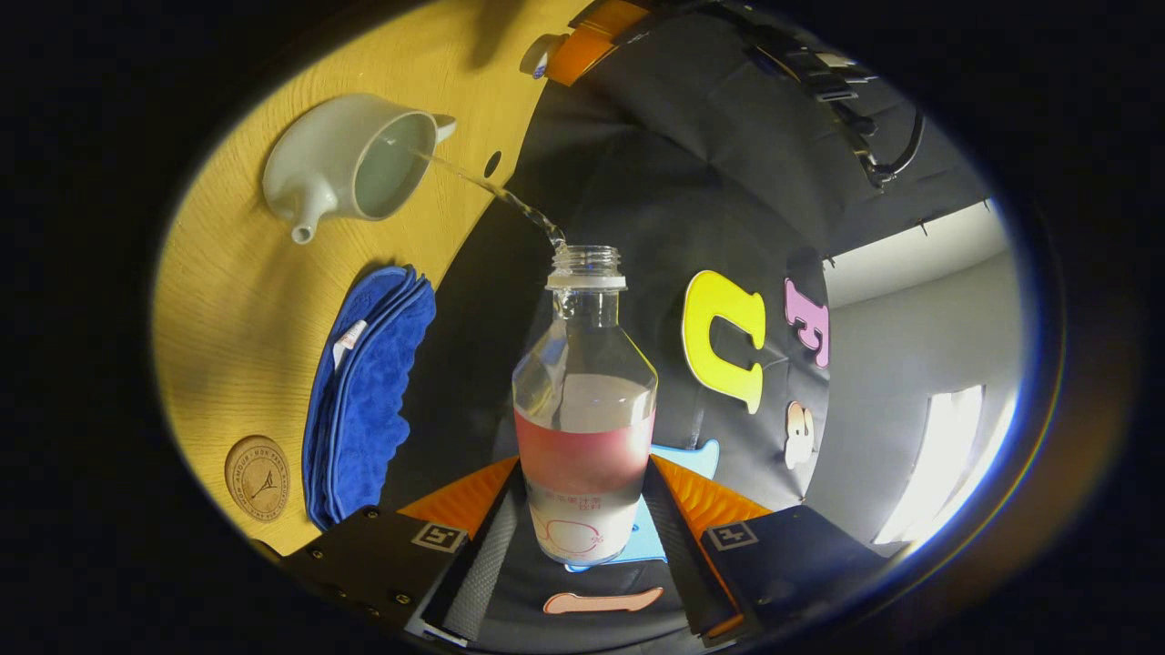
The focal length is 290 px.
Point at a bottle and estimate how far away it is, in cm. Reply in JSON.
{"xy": [584, 376], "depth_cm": 9.9}
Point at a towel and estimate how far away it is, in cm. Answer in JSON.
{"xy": [358, 428], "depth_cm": 19.2}
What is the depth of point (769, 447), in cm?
64.0
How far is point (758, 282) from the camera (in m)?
0.735
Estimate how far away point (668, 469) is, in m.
0.118
